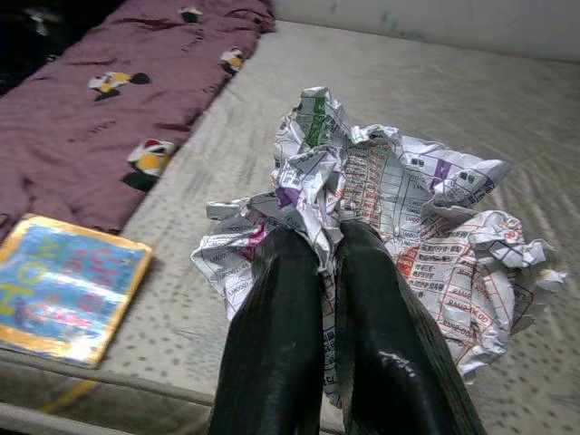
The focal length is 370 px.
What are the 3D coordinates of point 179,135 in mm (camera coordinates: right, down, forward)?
(-217, -161, 736)

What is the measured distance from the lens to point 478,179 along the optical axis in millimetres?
118

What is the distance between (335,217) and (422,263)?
0.138 feet

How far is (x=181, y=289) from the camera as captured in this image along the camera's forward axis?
49.6 centimetres

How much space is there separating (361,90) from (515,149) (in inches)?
15.54

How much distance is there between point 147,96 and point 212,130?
0.18 meters

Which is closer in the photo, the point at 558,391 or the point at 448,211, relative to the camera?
the point at 448,211

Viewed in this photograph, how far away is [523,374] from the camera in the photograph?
0.45 meters

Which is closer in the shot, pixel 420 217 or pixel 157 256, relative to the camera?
pixel 420 217

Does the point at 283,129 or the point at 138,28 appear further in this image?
the point at 138,28

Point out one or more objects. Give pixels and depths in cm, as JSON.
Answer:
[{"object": "crumpled printed paper wrapper", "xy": [389, 208], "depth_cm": 12.6}]

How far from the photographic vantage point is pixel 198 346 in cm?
44.1

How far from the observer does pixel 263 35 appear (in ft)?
3.94

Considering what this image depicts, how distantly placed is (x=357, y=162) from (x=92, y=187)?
0.57 meters

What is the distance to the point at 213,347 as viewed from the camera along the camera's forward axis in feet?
1.45

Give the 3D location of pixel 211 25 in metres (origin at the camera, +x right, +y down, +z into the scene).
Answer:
(-0.233, -0.573, 1.106)

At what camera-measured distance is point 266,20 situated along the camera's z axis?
119.7 centimetres

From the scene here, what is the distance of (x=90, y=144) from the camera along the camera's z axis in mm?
675
